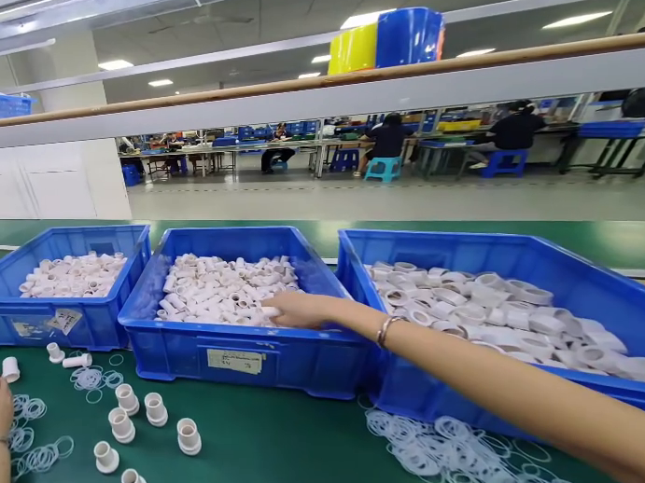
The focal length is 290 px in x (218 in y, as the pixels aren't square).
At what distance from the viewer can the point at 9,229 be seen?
1163mm

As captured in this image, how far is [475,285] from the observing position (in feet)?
2.94

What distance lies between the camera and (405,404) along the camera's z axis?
56.0 centimetres

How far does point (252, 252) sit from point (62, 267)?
57.5 centimetres

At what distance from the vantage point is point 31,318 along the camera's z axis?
1.343 feet

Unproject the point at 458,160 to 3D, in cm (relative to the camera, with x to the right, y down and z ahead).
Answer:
(193.4, -175.9, 627.1)

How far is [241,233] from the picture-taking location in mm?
852

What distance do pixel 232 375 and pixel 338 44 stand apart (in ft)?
2.08

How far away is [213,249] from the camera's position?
84.9 cm

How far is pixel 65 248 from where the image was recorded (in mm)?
738

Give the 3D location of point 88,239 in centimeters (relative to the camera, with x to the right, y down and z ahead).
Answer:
(-69.7, 1.2, 76.4)

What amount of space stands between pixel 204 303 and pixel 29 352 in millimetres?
390

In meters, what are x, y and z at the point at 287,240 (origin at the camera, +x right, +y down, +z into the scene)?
(-0.082, -0.001, 0.883)

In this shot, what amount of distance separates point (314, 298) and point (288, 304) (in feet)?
0.19

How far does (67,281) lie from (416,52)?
0.88 m

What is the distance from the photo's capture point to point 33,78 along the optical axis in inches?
52.65

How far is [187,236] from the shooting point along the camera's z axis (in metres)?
0.81
